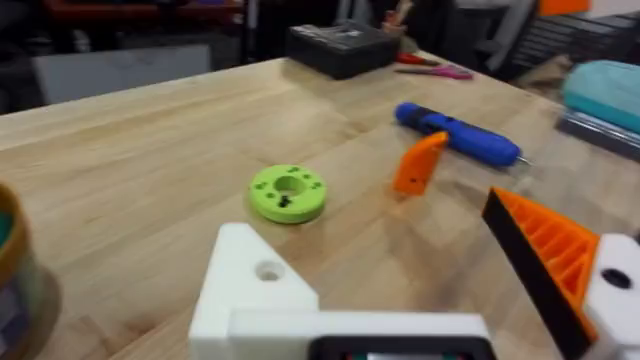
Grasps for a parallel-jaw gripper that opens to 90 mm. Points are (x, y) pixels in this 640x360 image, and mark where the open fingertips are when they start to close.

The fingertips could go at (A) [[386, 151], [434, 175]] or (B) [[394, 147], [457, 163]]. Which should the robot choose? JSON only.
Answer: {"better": "B", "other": "misses"}

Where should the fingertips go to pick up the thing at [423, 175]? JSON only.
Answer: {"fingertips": [[402, 142], [446, 167]]}

